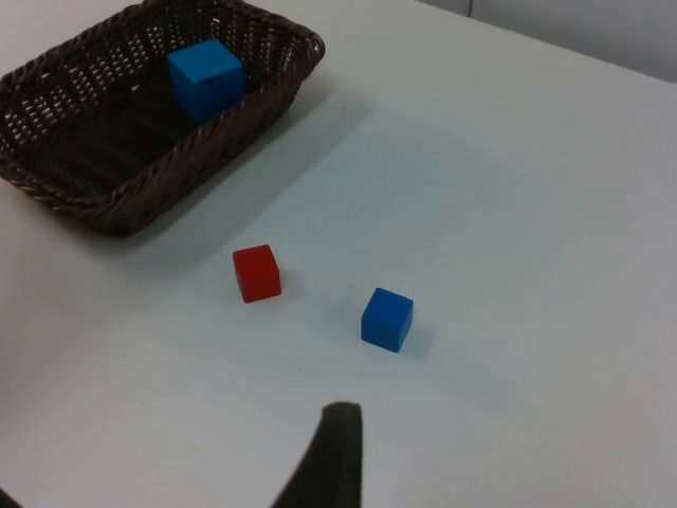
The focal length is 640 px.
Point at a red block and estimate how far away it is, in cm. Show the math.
Pixel: (257, 270)
Edges: (251, 248), (264, 298)
Size in the image = sqrt((264 - 251)^2 + (298 - 248)^2) = 52 px
Actual size: about 3.9 cm
Depth = focal length * actual size / size in the image = 640 * 3.9 / 52 = 48.0 cm
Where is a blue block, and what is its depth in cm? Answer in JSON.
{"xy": [207, 74], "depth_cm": 56.1}
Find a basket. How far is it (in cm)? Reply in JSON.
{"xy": [99, 145], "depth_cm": 58.9}
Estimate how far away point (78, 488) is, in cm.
39.0
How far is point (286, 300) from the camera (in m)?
0.48
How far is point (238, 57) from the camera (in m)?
0.66
